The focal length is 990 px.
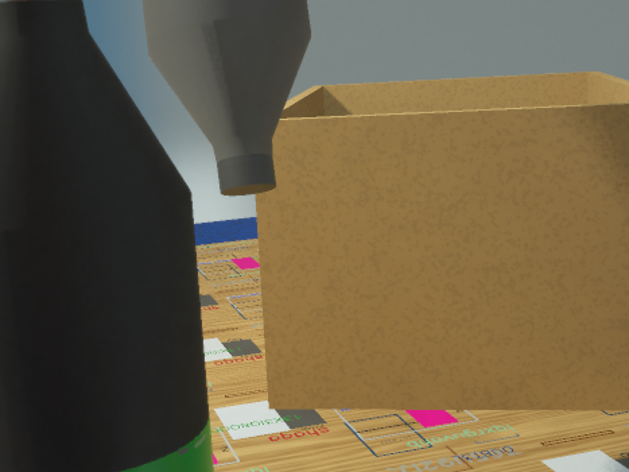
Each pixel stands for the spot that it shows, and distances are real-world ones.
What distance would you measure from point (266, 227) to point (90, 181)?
1.451 ft

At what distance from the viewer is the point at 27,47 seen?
0.951ft

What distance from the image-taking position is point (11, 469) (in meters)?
0.29

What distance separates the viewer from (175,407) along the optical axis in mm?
307

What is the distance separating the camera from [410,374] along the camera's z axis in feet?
2.41

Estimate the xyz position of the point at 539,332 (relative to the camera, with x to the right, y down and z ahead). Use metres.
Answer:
(0.162, 0.070, 0.717)

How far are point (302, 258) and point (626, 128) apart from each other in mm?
241

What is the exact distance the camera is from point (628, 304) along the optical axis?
2.316 feet

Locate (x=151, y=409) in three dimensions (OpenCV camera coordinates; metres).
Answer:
(-0.050, 0.053, 0.299)

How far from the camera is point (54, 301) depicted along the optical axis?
0.28 m

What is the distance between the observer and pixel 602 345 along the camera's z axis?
2.343 ft

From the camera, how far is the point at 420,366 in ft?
2.40

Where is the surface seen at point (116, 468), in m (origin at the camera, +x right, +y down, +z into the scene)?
(-0.060, 0.071, 0.294)

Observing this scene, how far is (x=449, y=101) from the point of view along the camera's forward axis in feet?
3.52
